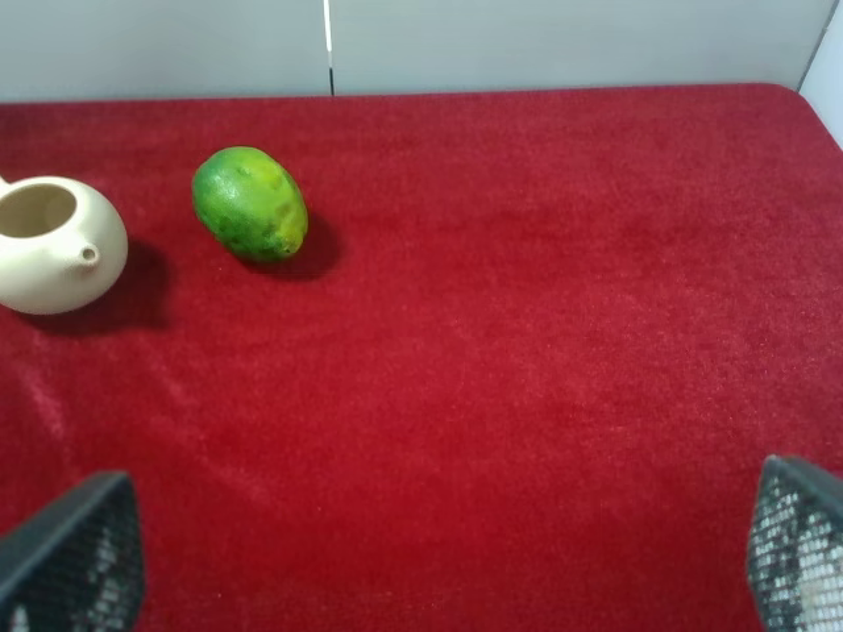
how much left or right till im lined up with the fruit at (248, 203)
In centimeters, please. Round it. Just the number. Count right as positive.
-10
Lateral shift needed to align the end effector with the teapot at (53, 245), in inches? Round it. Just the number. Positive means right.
-8
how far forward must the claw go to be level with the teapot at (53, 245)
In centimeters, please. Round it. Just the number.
34
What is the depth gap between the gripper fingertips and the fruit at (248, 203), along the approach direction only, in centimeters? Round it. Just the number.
38
